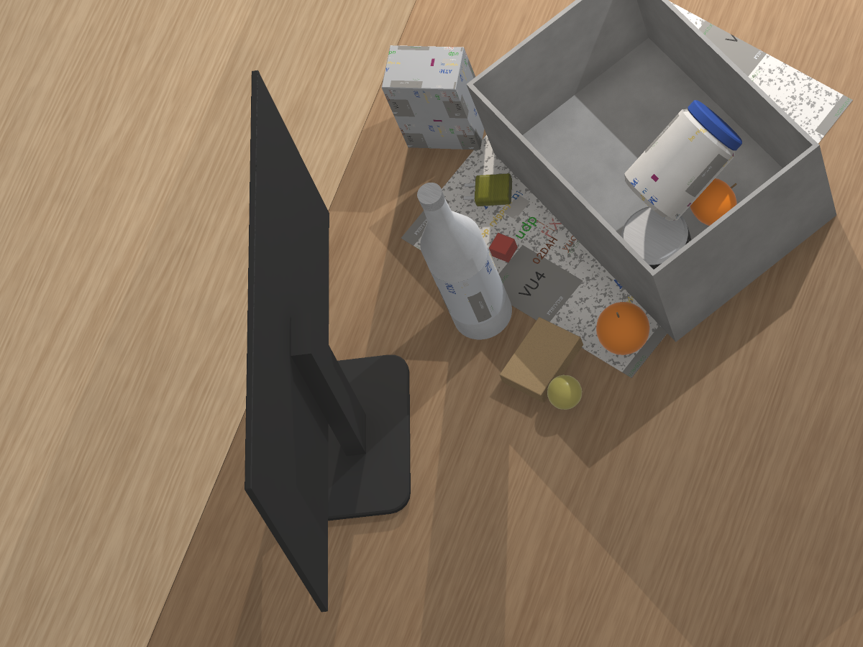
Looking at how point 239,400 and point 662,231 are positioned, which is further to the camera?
point 239,400

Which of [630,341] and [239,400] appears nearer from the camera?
[630,341]

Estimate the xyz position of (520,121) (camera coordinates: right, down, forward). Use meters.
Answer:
(0.114, -0.260, 4.440)

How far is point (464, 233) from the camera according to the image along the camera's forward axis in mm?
4163

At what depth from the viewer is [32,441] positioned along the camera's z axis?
535.1cm

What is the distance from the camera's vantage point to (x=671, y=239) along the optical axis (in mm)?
4301

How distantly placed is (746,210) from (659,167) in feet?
0.46

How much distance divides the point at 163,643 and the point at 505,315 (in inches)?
23.18

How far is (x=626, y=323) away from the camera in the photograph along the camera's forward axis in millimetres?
4234

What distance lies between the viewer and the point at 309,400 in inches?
162.81

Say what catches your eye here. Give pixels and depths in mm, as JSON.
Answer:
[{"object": "plug", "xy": [492, 190], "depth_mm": 4417}, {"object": "cube", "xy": [503, 247], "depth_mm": 4366}]

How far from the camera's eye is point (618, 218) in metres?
4.37

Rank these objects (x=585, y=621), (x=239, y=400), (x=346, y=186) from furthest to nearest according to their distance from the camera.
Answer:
(x=239, y=400) → (x=346, y=186) → (x=585, y=621)

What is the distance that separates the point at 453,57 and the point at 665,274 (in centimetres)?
43.8

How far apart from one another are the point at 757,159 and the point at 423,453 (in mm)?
568

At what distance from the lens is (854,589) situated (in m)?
4.06

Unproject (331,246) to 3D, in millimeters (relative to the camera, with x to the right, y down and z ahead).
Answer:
(-129, -99, 4454)

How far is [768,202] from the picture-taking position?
4.18 m
